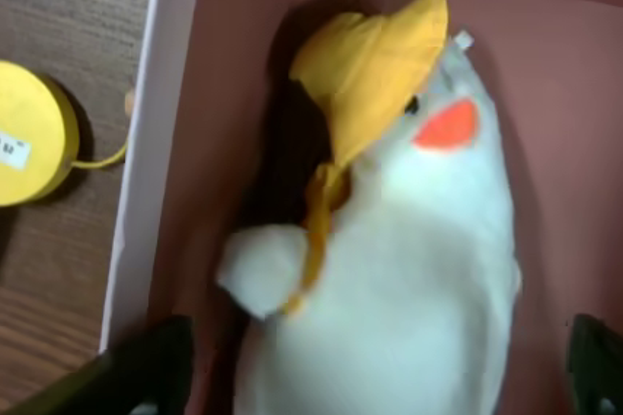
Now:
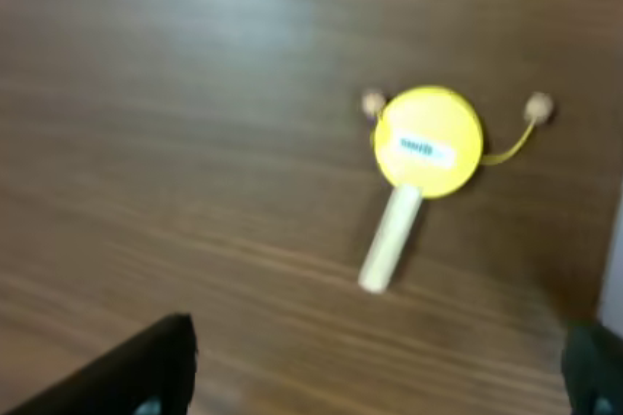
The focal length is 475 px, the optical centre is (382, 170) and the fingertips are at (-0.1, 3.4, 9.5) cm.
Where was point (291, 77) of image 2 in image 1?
out of view
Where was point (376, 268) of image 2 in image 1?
out of view
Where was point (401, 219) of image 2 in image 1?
out of view
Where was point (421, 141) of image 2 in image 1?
out of view
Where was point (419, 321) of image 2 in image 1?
[2, 372]
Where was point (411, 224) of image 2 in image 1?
out of view
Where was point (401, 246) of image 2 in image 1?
out of view
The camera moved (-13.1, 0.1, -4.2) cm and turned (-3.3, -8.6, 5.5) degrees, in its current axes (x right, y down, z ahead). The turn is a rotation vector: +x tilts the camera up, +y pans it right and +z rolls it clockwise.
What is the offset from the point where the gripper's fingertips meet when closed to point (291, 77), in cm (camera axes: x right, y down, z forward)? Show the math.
In image 1: out of view, so can't triangulate
Depth by eye ≈ 23.8 cm
Right of the camera = (x − centre x) × depth / focal length = (291 − 382) × 23.8 / 475 = -4.6 cm
Down from the camera = (y − centre y) × depth / focal length = (77 − 170) × 23.8 / 475 = -4.7 cm
From the fingertips = (right, down, depth) − fingertips = (-4.6, -4.7, 23.8) − (-0.1, 3.4, 9.5) = (-4.5, -8.1, 14.3) cm
Between the fingers? no
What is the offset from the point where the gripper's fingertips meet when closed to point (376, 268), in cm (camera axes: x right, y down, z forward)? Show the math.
In image 1: out of view, so can't triangulate
Depth by eye ≈ 23.0 cm
Right of the camera = (x − centre x) × depth / focal length = (376 − 382) × 23.0 / 475 = -0.3 cm
Down from the camera = (y − centre y) × depth / focal length = (268 − 170) × 23.0 / 475 = 4.7 cm
From the fingertips = (right, down, depth) − fingertips = (-0.3, 4.7, 23.0) − (-0.1, 3.4, 9.5) = (-0.2, 1.3, 13.5) cm
Between the fingers? no
